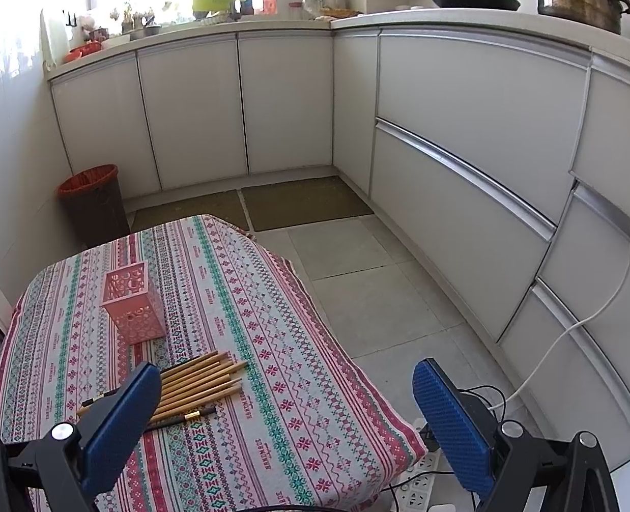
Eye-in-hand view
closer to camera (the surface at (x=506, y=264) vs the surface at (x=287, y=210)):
surface at (x=506, y=264)
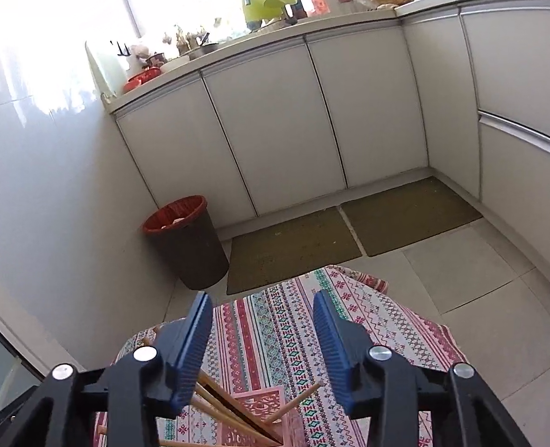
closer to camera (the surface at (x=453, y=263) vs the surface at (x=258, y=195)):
surface at (x=453, y=263)
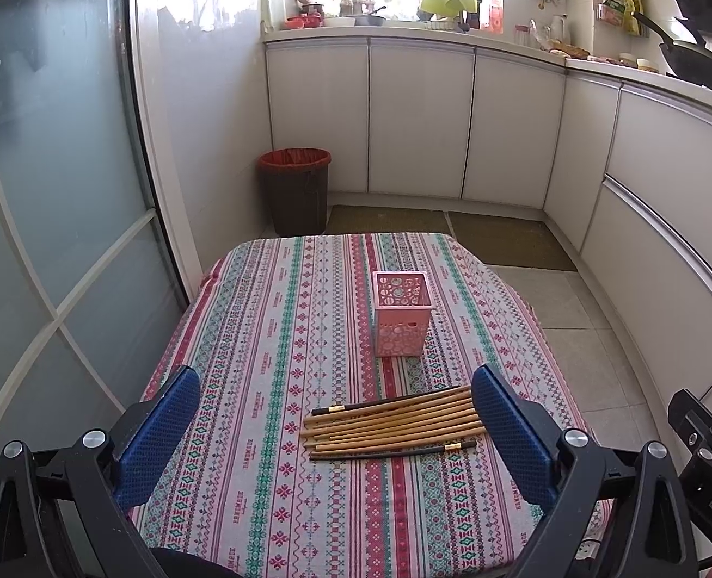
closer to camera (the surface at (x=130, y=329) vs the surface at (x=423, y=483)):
surface at (x=423, y=483)
